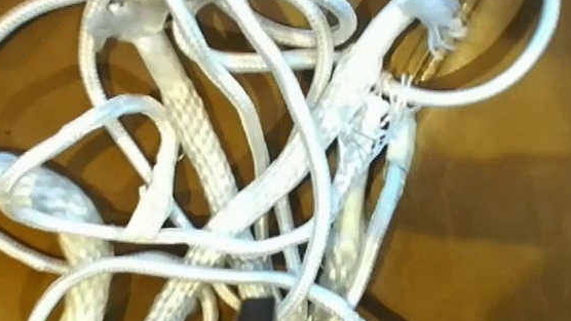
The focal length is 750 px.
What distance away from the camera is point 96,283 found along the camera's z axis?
0.307 meters

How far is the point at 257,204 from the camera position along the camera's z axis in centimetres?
28.5

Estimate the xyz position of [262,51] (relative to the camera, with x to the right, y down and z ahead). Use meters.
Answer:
(-0.008, -0.037, 0.270)

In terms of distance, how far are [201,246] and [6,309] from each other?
0.322ft

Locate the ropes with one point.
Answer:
(269,183)

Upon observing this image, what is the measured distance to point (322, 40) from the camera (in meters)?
0.277

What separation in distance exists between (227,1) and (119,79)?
0.187 feet

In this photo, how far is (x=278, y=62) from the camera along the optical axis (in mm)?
270

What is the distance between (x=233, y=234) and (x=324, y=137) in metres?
0.050

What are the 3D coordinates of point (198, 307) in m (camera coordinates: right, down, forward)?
(-0.036, 0.061, 0.311)

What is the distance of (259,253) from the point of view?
11.36 inches

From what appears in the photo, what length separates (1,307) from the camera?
0.326 meters

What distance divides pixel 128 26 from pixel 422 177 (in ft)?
0.404

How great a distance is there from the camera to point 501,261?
0.301 m

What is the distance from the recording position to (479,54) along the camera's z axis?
10.98 inches
